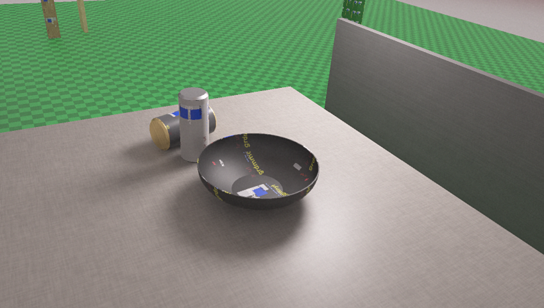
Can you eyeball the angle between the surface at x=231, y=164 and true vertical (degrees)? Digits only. 60
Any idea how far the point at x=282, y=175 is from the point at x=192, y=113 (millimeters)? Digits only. 194
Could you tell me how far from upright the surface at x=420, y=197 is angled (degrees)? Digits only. 90
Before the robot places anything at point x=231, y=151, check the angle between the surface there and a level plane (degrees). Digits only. 51
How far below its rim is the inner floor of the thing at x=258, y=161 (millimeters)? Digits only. 55
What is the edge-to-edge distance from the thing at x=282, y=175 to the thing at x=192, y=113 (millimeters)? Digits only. 31
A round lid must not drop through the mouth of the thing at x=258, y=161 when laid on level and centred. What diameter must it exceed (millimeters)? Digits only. 200
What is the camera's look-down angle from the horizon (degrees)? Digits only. 31
